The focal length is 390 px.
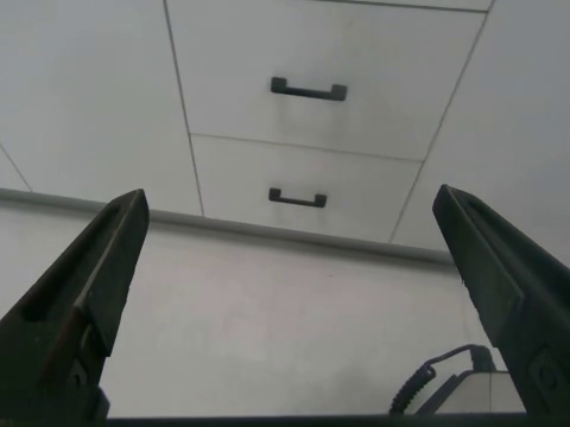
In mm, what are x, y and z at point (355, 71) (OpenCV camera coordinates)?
(90, -182, 510)

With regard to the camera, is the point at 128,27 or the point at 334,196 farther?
the point at 334,196

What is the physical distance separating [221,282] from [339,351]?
0.271m

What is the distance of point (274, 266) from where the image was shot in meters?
0.844

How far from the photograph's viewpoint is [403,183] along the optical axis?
0.650 metres

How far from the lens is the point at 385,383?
714mm

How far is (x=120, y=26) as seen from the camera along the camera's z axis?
0.502 meters

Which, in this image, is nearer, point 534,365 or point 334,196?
point 534,365

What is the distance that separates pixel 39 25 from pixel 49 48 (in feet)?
0.105

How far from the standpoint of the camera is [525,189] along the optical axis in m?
0.633

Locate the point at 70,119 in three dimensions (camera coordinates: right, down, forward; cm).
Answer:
(-35.7, -15.7, 63.4)

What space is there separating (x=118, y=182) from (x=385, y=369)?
2.022ft

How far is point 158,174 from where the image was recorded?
71.2 cm

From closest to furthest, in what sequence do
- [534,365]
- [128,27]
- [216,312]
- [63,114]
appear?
[534,365] < [128,27] < [63,114] < [216,312]

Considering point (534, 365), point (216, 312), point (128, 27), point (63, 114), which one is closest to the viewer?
point (534, 365)

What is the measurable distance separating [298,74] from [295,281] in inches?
17.56

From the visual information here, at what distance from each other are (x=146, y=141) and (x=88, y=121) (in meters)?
0.099

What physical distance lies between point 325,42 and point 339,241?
1.554ft

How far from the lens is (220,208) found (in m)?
0.762

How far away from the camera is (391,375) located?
28.48 inches

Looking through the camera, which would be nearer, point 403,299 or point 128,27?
point 128,27

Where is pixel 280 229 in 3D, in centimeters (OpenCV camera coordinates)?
(-1.0, 3.5, 84.6)

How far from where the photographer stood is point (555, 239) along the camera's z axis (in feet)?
2.361
